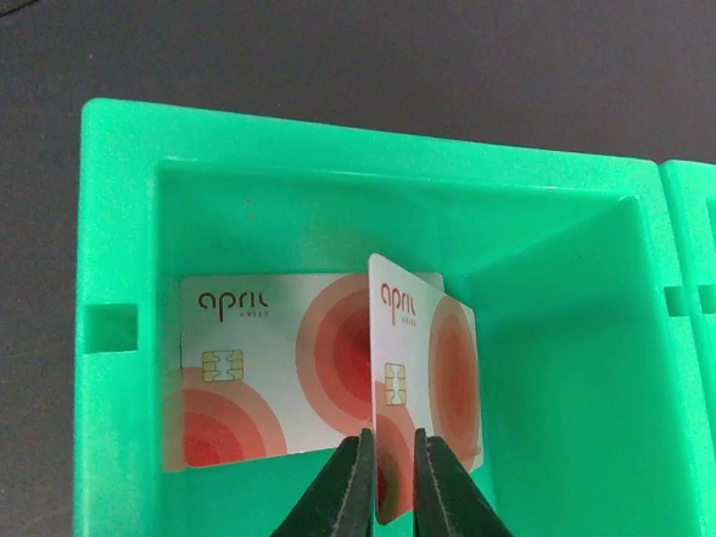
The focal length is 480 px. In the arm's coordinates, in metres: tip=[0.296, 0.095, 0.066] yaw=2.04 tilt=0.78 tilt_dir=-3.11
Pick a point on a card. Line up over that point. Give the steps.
Card: at (277, 346)
Spot straight below the gripper: (393, 461)
Error right in the image ≈ -0.017 m
Error up in the image ≈ 0.030 m
Image right, in the arm's axes = (cos(yaw), sin(yaw)) = (cos(2.04), sin(2.04)) = (-0.452, 0.892)
Image up, in the arm's axes = (-sin(yaw), cos(yaw)) = (-0.892, -0.452)
Move = error right × image right + error up × image up = -0.017 × (-0.452, 0.892) + 0.030 × (-0.892, -0.452) = (-0.019, -0.029) m
Target = tip + move = (0.296, 0.095) + (-0.019, -0.029) = (0.277, 0.066) m
Length of the move = √((-0.019)² + (-0.029)²) = 0.035 m
Lined up before moving (within 0.02 m)? 0.035 ≥ 0.02, so no
